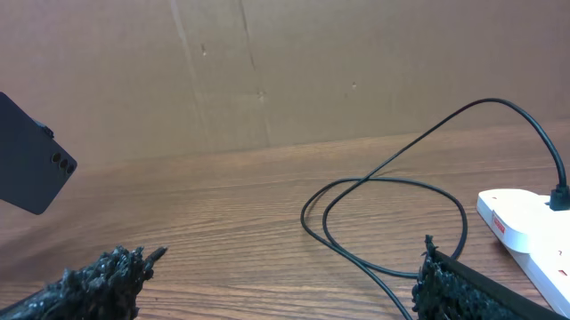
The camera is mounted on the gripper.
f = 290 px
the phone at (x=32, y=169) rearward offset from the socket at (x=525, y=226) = 4.7 centimetres
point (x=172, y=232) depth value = 43.4 centimetres
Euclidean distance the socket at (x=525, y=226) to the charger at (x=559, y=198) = 3.8 centimetres
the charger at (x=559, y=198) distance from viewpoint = 25.5 centimetres
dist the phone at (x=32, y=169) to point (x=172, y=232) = 19.2 centimetres
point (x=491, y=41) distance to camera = 50.5 centimetres
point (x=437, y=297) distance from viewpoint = 8.5 centimetres
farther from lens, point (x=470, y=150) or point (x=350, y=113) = point (x=350, y=113)
